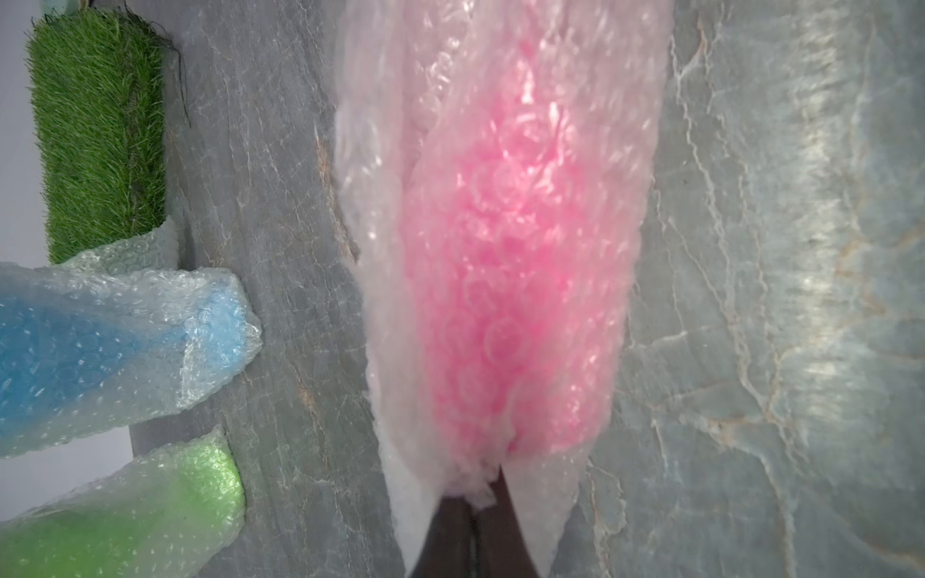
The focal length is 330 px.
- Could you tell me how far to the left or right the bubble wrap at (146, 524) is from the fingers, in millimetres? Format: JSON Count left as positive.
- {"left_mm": 239}
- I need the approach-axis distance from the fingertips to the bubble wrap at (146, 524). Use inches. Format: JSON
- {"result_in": 3.1}
